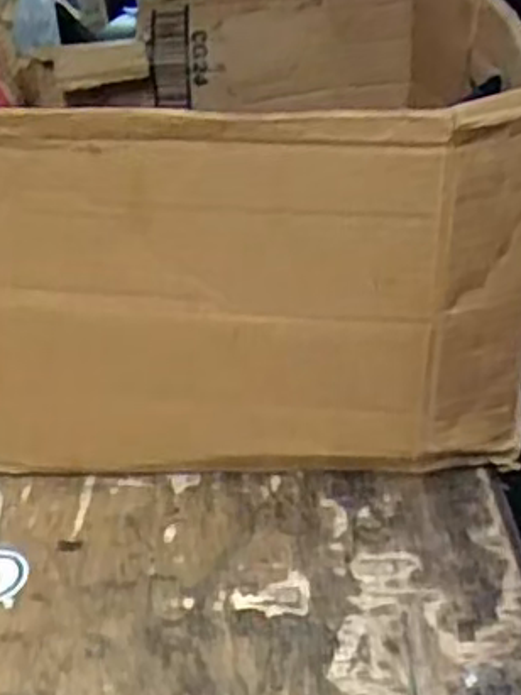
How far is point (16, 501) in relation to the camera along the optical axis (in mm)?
583

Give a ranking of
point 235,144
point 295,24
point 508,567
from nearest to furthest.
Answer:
point 235,144 < point 508,567 < point 295,24

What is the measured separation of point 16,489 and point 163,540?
106 millimetres

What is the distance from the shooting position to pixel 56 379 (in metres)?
0.55

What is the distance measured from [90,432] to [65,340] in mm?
61

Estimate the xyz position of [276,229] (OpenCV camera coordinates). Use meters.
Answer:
(0.008, -0.060, 0.489)

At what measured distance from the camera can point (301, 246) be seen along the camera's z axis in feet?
1.62

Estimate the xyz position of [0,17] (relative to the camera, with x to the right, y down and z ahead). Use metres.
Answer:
(-0.207, -0.264, 0.755)

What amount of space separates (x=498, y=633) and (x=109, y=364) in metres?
0.25

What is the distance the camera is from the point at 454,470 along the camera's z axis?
1.910 feet

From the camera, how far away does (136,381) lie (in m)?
0.54

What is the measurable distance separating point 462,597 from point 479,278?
0.16m

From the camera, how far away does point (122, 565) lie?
1.762 feet

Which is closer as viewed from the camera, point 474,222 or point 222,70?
point 474,222

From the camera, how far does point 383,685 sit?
462 millimetres

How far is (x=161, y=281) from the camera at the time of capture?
513mm

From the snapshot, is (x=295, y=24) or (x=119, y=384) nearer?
(x=119, y=384)

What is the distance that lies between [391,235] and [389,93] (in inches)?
13.85

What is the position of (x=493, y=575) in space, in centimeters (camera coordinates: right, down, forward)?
(12.0, 11.9, 51.6)

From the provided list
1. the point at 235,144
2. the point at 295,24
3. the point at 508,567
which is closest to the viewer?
the point at 235,144

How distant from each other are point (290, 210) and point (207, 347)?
3.67 inches

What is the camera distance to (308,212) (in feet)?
1.58
